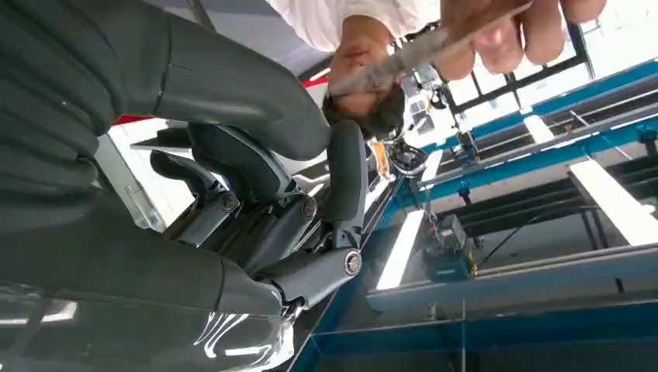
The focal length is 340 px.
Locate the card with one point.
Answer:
[423, 48]

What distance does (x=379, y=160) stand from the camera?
213.2 cm
